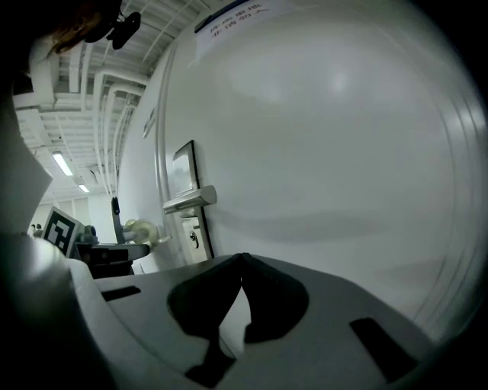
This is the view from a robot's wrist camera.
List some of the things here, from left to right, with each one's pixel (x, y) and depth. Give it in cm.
white tape roll: [146, 231], 41.0 cm
silver door handle: [206, 196], 11.9 cm

